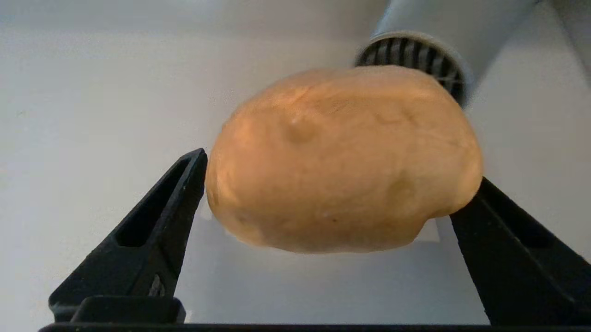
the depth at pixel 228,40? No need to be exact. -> 21 centimetres
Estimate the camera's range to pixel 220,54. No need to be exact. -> 21 centimetres
